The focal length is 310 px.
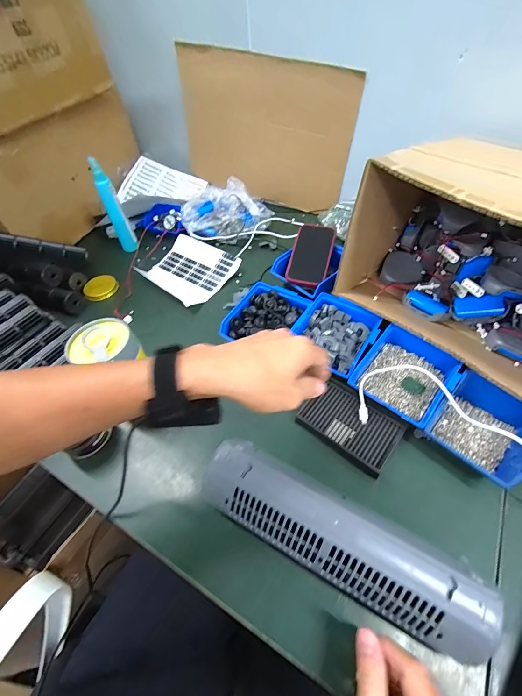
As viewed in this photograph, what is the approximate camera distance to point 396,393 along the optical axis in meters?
0.479

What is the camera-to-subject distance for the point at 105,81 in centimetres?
75.9

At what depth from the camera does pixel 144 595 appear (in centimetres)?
48.6

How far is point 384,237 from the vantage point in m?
0.575

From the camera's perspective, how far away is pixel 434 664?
316mm

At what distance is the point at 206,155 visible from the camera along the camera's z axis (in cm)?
89.1

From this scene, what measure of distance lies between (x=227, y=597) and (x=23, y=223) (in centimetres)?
87.8

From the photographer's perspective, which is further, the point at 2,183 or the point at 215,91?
the point at 215,91

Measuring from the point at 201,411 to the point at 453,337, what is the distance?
1.352 ft

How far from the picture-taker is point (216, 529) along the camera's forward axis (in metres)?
0.419

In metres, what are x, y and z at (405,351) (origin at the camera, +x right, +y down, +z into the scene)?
(0.237, 0.006, 0.510)

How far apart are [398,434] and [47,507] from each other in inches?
46.44

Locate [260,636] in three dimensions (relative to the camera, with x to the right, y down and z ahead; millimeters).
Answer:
(-1, 307, 333)

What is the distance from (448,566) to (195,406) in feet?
0.944

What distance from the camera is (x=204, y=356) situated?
264 millimetres

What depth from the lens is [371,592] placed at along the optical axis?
30.8 centimetres

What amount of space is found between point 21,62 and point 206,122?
0.386 meters

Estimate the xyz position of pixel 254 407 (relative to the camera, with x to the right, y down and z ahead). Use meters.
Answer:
(-0.006, 0.053, 0.277)

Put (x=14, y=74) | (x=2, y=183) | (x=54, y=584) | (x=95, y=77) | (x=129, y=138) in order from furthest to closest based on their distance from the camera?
(x=129, y=138) > (x=95, y=77) > (x=2, y=183) > (x=14, y=74) > (x=54, y=584)

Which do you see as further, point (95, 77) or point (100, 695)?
point (95, 77)

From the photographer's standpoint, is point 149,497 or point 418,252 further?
point 418,252

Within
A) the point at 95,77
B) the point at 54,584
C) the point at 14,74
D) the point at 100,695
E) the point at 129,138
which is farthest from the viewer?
the point at 129,138

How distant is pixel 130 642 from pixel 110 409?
0.422 m
